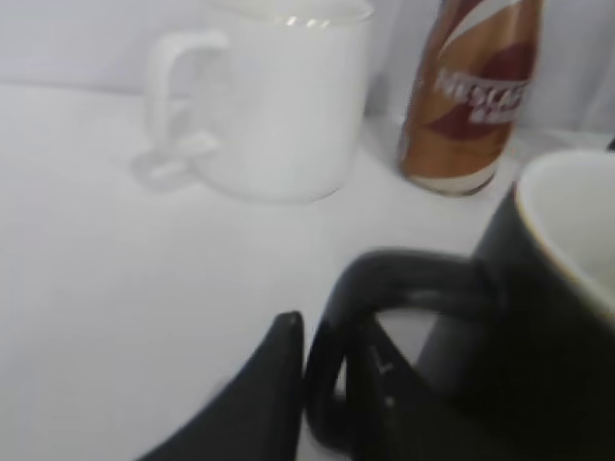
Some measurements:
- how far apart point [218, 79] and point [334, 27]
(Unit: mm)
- approx. 56 millimeters
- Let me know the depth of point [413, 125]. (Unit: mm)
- approx. 276 millimeters
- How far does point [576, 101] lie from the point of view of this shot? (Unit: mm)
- approx. 377 millimeters
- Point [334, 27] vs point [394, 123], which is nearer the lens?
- point [334, 27]
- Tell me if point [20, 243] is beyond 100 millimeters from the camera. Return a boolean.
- true
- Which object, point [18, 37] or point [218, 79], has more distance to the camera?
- point [18, 37]
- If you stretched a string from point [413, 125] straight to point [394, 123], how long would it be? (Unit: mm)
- approx. 87 millimeters
